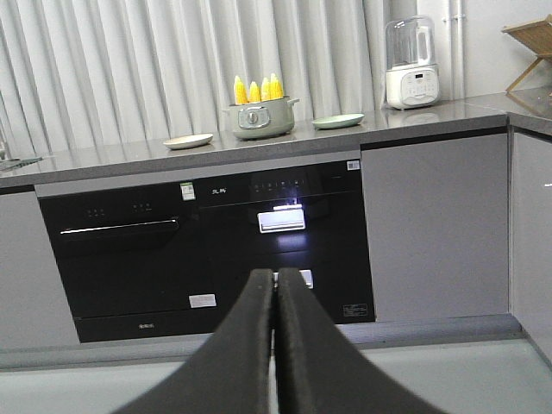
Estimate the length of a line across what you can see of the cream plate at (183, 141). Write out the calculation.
True span: about 18.2 cm
Edge pixels: (164, 144), (211, 138)
Apparent span = sqrt((211 - 164)^2 + (144 - 138)^2) = 47 px
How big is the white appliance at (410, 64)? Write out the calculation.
True span: about 36.3 cm
Edge pixels: (407, 19), (414, 106)
Apparent span = sqrt((414 - 407)^2 + (106 - 19)^2) = 87 px
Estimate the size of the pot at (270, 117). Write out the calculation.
True span: about 23.3 cm
Edge pixels: (231, 123), (293, 114)
Apparent span = sqrt((293 - 231)^2 + (123 - 114)^2) = 63 px
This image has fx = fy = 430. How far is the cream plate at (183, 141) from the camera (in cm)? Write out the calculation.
Distance from the camera = focal length * true span / apparent span = 430 * 18.2 / 47 = 166.5 cm
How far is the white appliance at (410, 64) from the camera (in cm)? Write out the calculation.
Distance from the camera = focal length * true span / apparent span = 430 * 36.3 / 87 = 179.4 cm
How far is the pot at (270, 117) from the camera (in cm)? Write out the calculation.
Distance from the camera = focal length * true span / apparent span = 430 * 23.3 / 63 = 159.0 cm
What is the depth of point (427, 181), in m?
1.44
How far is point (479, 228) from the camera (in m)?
1.47
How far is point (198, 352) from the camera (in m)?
0.08
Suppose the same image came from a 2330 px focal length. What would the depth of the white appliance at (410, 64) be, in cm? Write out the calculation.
Distance from the camera = focal length * true span / apparent span = 2330 * 36.3 / 87 = 972.2 cm
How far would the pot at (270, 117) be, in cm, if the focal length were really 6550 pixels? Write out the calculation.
Distance from the camera = focal length * true span / apparent span = 6550 * 23.3 / 63 = 2422.5 cm
